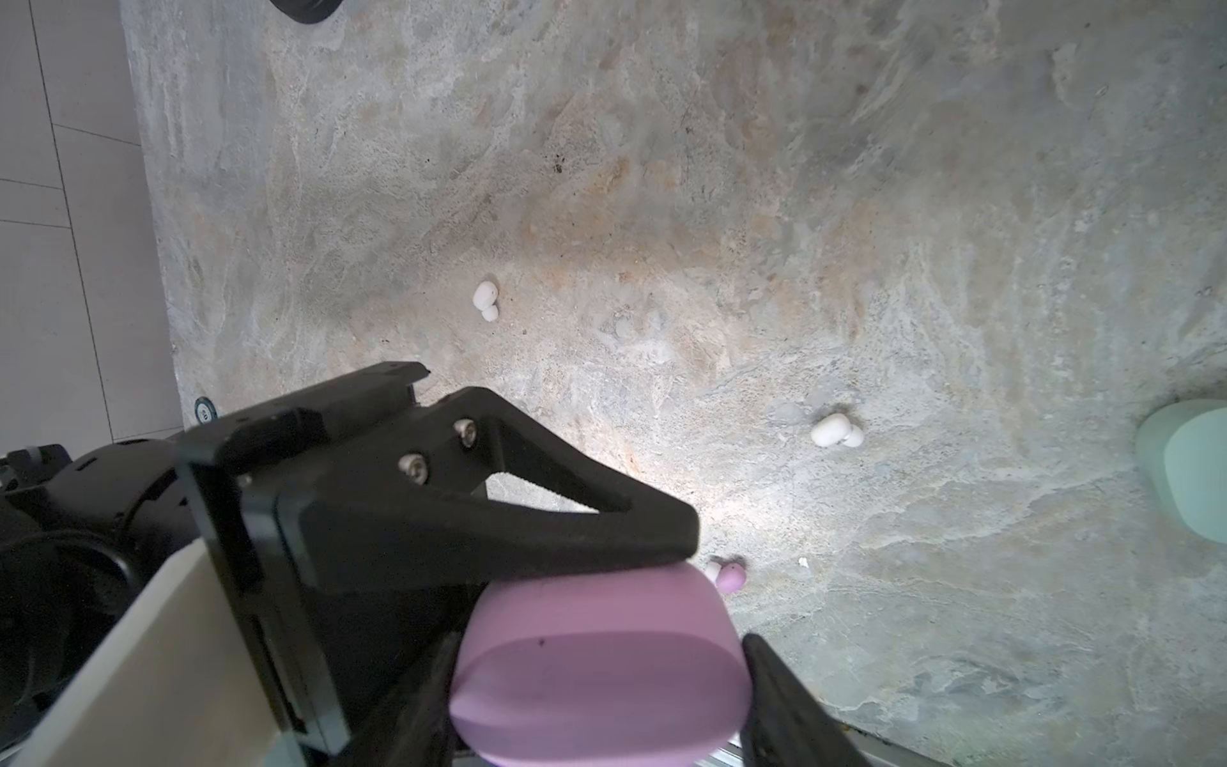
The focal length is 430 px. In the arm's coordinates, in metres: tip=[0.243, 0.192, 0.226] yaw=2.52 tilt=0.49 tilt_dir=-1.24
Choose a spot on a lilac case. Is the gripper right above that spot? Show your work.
Lilac case: pixel (584, 637)
Where the gripper would land: (596, 652)
Gap right in the picture ≈ 0.005 m, ignoring height (the point only appears left of the landing spot because of the viewpoint)
Gap up in the picture ≈ 0.016 m
Picture right, in the arm's axes = (cos(yaw), sin(yaw)) = (cos(2.52), sin(2.52)) = (-0.813, 0.582)
Picture up, in the arm's axes = (-sin(yaw), cos(yaw)) = (-0.582, -0.813)
Move = gap right × picture right + gap up × picture up = 0.005 × (-0.813, 0.582) + 0.016 × (-0.582, -0.813) = (-0.013, -0.010) m
Target = tip + move = (0.243, 0.192) + (-0.013, -0.010) = (0.230, 0.182) m
Length of the move = √((-0.013)² + (-0.010)²) = 0.016 m
Lined up (within 0.02 m)? 0.016 < 0.02, so yes
